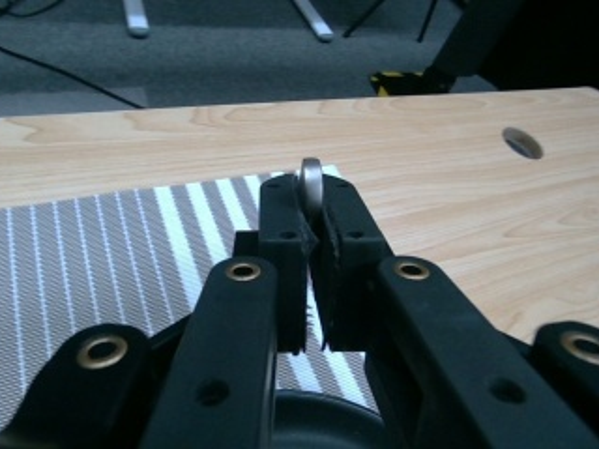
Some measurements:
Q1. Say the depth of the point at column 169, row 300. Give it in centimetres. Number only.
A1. 23.8

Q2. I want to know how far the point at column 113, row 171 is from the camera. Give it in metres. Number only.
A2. 0.280

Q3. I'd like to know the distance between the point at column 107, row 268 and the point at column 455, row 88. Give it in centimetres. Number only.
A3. 170.3

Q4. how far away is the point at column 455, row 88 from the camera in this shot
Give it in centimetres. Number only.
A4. 166.1

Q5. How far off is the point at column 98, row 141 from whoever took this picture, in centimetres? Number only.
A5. 29.2

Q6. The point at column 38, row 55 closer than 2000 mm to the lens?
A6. Yes

